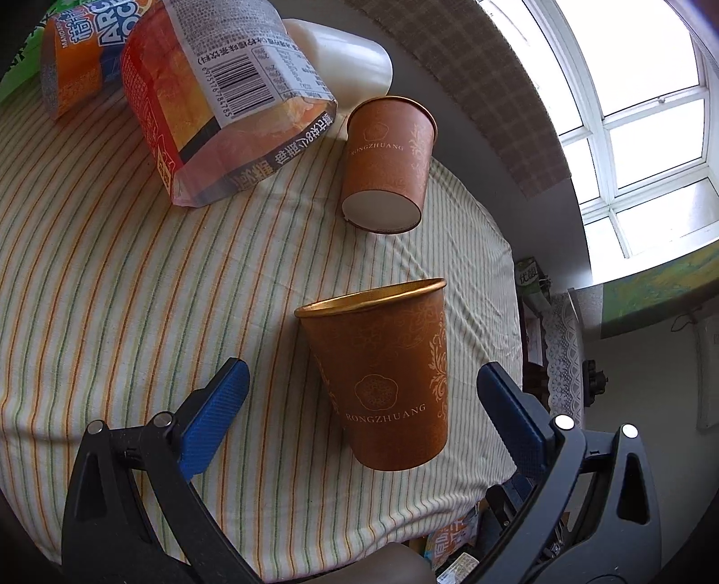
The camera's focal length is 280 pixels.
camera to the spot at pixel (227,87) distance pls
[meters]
0.061

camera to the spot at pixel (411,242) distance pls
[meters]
0.232

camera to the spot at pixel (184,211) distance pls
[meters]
0.108

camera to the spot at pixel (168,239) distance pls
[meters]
0.101

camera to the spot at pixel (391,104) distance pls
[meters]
0.160

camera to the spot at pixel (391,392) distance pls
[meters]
0.100

